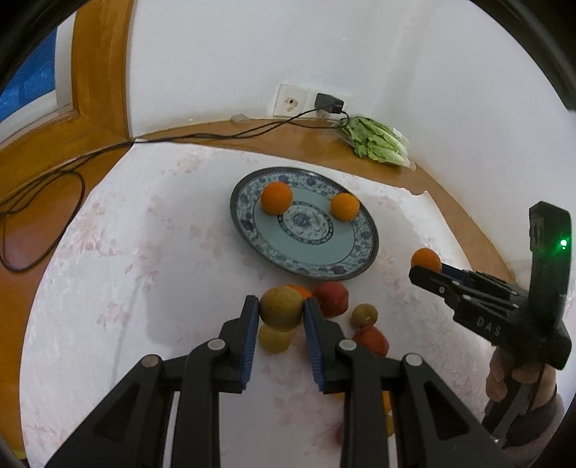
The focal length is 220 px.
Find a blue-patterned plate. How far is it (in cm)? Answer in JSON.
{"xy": [310, 268], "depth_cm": 20.9}
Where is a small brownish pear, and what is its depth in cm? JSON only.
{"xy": [364, 314], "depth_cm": 17.9}
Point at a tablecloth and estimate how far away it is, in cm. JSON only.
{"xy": [144, 252], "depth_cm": 18.0}
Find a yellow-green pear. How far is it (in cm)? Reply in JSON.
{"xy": [281, 305], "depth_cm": 11.3}
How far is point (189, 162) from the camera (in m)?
0.286
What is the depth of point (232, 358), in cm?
7.4
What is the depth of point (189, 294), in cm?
17.0
